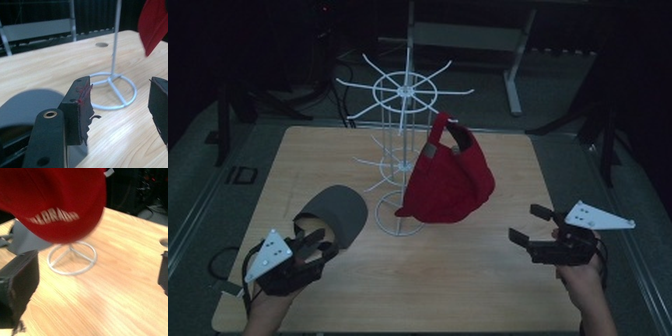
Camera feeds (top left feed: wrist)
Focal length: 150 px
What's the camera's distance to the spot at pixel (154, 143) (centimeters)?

Approximately 23.1 cm.

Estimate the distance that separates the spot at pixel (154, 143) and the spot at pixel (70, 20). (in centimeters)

About 182.3 cm.

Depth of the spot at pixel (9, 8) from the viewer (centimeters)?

Maybe 179.5 cm.

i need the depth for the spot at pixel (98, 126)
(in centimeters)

26.8 cm.

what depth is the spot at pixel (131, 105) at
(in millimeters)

It's roughly 306 mm from the lens.

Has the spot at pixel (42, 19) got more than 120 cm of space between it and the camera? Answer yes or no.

Yes.

